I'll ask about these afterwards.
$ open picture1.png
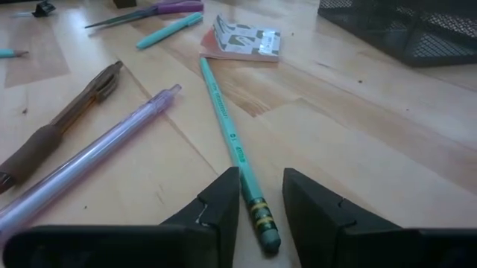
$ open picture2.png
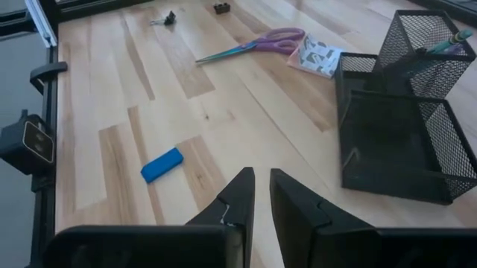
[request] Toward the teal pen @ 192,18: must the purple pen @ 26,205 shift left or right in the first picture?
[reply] right
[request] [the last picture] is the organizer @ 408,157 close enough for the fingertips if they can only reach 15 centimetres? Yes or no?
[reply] no
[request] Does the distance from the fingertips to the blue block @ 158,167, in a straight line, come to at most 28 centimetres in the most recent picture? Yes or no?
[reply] yes
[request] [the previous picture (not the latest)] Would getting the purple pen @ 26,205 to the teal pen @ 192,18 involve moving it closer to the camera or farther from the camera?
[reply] farther
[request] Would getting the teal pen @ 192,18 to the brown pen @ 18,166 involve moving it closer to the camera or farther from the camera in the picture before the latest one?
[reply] closer
